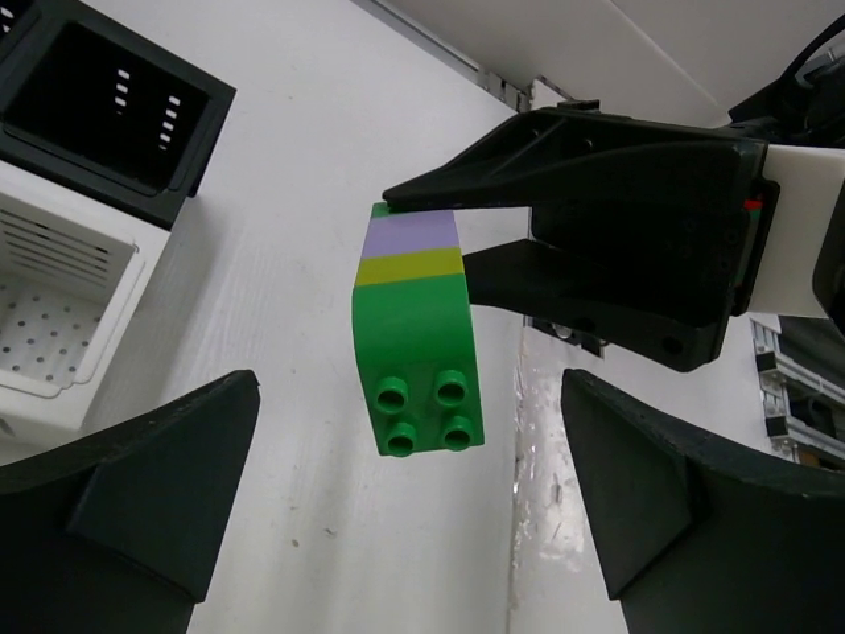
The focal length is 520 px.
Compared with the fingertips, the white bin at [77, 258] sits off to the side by 18.4 centimetres to the left.
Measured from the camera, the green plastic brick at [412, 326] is 13.7 centimetres away.
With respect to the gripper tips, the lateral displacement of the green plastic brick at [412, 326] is 0.2 centimetres to the right.
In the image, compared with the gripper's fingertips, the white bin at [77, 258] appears higher.
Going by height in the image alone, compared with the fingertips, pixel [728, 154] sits higher.
